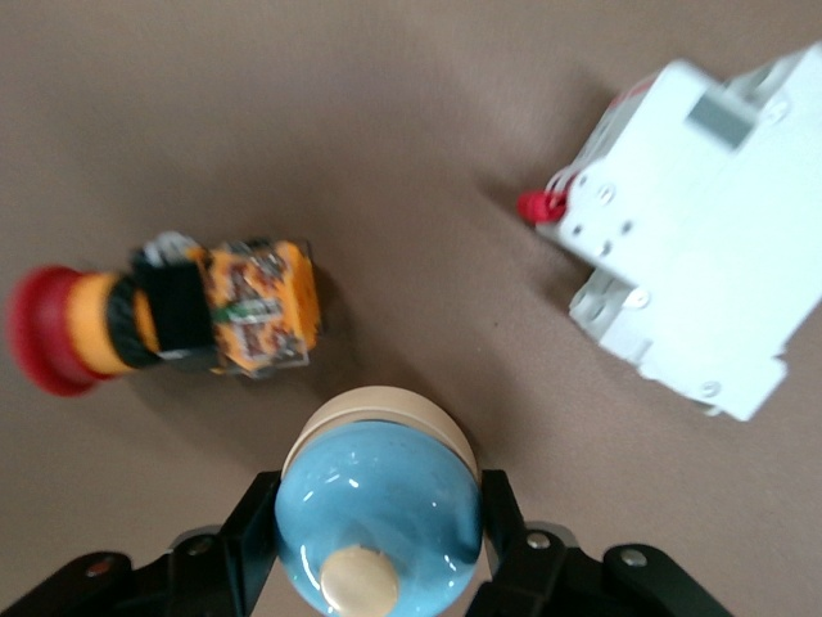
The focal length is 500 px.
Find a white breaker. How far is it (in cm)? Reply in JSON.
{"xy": [691, 187], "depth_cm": 11.0}
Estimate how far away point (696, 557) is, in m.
0.168
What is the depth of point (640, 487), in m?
0.164
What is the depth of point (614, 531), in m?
0.169
